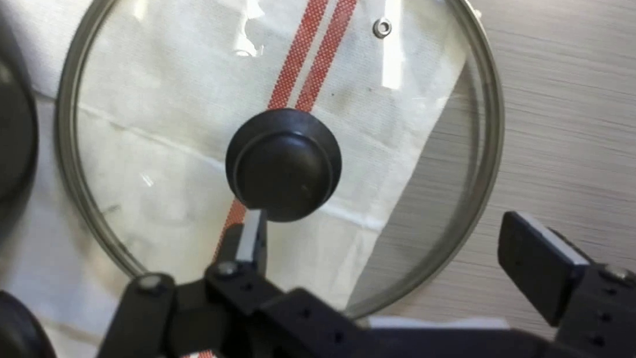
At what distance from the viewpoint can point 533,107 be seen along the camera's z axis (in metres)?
0.257

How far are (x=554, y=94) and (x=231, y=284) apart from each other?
23.0cm

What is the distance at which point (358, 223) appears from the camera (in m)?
0.270

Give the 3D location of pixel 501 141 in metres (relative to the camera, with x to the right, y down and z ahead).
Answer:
(0.109, -0.022, 0.258)

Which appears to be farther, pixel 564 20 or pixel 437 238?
pixel 437 238

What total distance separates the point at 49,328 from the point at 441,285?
0.270 meters

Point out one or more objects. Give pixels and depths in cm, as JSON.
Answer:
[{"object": "black knob", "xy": [284, 163], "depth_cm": 19.4}]

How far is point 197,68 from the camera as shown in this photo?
23.5 cm

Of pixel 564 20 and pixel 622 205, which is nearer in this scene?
pixel 564 20

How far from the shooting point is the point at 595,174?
0.273m

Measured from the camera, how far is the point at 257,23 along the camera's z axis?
0.230 m

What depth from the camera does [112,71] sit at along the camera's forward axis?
23.3cm

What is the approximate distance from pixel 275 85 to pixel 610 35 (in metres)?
0.190

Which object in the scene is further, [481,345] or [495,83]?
[495,83]

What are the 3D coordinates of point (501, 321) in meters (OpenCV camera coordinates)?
(0.122, 0.096, 0.291)

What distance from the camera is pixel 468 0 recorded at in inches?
9.23

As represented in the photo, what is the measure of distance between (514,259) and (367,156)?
4.66 inches

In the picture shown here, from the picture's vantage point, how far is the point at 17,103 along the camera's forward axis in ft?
0.691
